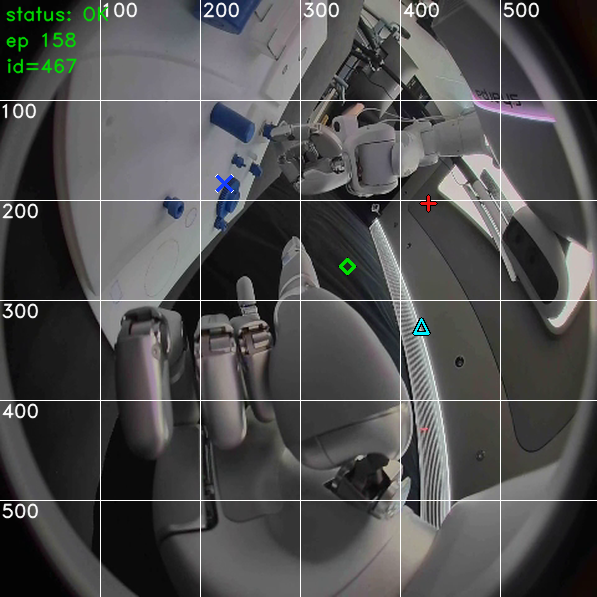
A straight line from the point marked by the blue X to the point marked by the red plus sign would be 2.91 metres long.
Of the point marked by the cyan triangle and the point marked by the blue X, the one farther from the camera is the point marked by the cyan triangle.
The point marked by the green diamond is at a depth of 1.61 metres.
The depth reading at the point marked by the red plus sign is 1.90 metres.
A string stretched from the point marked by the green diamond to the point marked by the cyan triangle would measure 0.96 metres.
